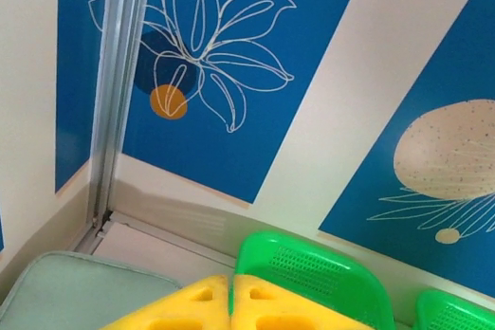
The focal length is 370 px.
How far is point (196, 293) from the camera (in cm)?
8.2
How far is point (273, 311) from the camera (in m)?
0.07
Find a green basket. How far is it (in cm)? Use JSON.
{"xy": [327, 278], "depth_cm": 67.0}
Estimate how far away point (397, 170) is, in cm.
56.1
